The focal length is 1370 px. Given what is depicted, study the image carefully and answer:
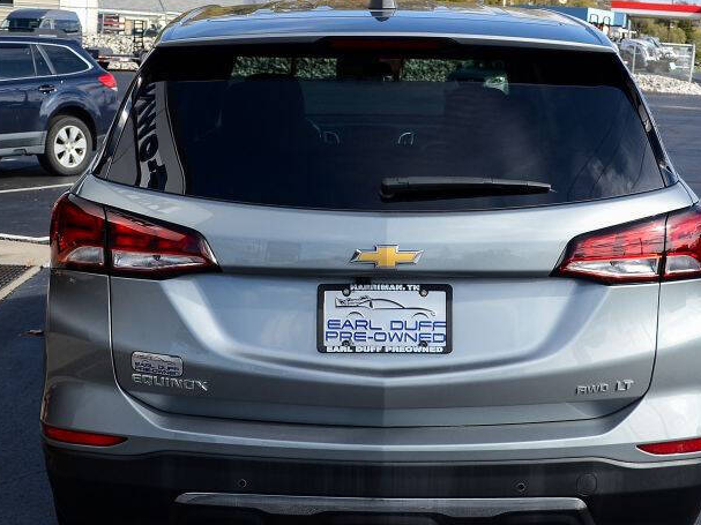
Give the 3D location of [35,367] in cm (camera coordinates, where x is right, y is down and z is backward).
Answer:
(-171, 57, -749)

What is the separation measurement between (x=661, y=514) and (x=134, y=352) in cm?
156

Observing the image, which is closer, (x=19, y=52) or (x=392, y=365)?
(x=392, y=365)

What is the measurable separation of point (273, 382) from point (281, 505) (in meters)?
0.34

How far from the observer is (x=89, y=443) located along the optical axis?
3865mm

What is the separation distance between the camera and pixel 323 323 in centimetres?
367

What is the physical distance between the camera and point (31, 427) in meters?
6.33

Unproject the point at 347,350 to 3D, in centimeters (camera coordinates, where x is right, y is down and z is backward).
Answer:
(-1, 23, -366)

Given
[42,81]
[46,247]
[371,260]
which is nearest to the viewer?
[371,260]

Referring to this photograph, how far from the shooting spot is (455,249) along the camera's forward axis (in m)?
3.64

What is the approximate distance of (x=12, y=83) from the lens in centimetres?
1644

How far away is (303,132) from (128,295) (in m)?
0.66

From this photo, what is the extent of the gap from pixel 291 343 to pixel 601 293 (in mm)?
855

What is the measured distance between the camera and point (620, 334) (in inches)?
148

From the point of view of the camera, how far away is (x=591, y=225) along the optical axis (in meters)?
3.71

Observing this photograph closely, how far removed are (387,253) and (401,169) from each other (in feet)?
0.86

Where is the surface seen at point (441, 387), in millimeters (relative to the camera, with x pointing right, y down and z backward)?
(244, 333, -3646)

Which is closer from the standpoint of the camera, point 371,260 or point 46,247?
point 371,260

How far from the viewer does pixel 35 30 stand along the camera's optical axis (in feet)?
165

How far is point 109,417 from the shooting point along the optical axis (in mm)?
3826

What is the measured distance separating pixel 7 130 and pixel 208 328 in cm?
1325

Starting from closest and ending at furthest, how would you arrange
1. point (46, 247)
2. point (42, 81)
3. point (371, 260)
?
point (371, 260)
point (46, 247)
point (42, 81)

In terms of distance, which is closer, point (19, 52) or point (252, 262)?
point (252, 262)
